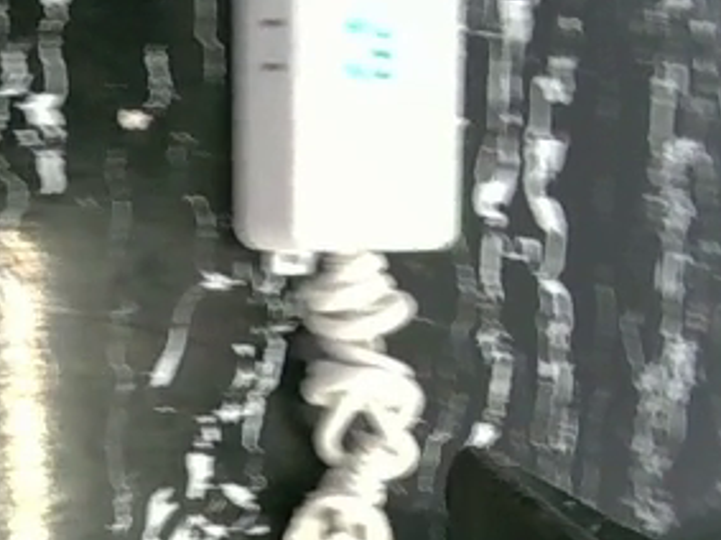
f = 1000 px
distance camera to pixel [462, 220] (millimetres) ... 417
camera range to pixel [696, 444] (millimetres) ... 614
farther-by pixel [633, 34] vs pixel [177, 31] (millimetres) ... 228
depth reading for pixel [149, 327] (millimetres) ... 292
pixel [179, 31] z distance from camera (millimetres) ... 297
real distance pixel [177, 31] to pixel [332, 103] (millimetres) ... 51
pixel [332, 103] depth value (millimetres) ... 306
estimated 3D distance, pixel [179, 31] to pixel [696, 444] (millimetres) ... 439
